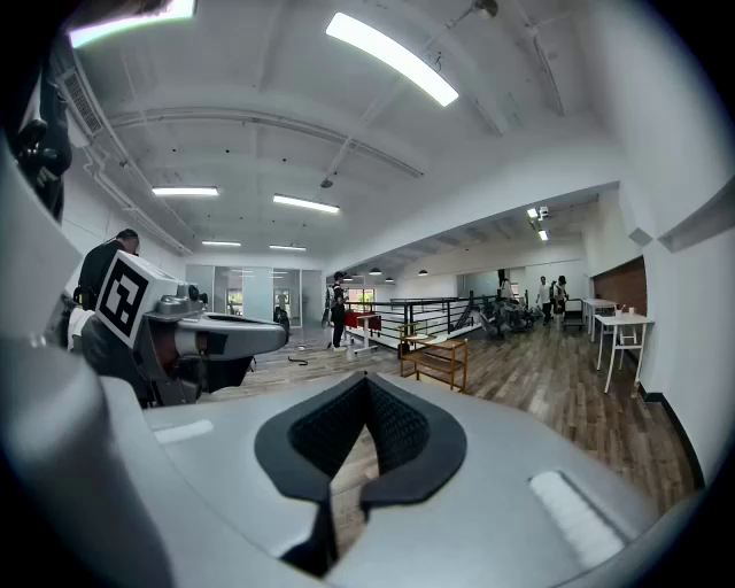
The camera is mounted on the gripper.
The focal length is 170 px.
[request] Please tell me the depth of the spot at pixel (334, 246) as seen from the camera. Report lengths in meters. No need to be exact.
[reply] 6.57 m, roughly.
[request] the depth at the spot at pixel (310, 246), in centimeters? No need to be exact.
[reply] That's 661 cm.
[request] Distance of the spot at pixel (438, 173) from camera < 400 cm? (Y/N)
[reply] Y
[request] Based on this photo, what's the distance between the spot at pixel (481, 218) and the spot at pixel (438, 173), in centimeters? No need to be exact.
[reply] Around 119 cm, point to point.
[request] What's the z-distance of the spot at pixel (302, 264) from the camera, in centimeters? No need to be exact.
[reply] It's about 644 cm away.
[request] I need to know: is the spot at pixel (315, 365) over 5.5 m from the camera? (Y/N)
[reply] N
